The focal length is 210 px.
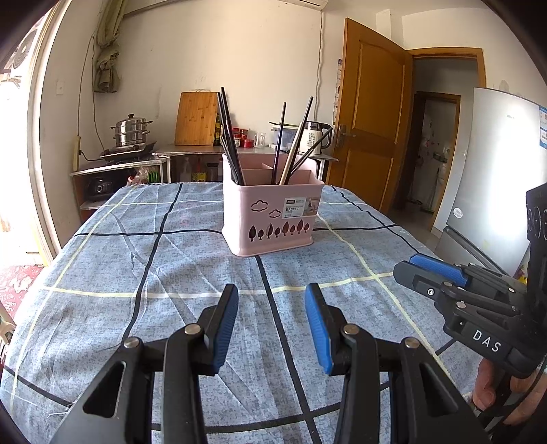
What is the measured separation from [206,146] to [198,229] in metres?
1.220

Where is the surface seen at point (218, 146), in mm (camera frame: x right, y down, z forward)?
(-390, -669, 1450)

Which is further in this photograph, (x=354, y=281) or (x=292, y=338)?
(x=354, y=281)

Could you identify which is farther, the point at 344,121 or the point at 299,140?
the point at 344,121

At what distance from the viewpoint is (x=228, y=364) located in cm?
16.2

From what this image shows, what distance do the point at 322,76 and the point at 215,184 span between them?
1.585m

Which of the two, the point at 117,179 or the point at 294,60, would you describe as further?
the point at 294,60

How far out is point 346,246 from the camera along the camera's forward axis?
1.174ft

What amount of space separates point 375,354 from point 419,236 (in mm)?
2783

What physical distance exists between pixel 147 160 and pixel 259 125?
0.916 metres

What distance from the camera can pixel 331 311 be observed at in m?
0.093

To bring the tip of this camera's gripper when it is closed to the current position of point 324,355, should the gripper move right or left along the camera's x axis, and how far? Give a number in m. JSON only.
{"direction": "right", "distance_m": 0.021}

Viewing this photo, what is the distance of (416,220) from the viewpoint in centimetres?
263.5

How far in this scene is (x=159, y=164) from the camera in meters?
1.069

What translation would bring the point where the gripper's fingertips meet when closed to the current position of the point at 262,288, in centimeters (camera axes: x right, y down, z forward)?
(-0.9, 3.2, 12.8)

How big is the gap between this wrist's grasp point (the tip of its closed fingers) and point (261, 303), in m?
0.116

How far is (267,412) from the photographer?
12.5cm

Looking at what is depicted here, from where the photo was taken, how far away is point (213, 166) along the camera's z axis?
58.97 inches

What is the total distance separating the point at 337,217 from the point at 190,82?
156.3 cm

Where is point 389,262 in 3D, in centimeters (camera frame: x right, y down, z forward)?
(21.0, 4.8, 32.6)

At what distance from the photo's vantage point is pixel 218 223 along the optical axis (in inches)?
15.55

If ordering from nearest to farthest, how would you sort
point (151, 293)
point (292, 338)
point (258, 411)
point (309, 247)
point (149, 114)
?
point (258, 411), point (292, 338), point (151, 293), point (309, 247), point (149, 114)

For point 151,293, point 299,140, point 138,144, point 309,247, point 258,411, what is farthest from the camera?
point 138,144

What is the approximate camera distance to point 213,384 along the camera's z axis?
142 mm

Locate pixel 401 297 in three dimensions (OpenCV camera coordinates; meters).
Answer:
(0.191, 0.091, 0.253)

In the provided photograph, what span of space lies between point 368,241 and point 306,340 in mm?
266

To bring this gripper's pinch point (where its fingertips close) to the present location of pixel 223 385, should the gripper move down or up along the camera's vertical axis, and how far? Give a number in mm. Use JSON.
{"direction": "down", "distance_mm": 94}
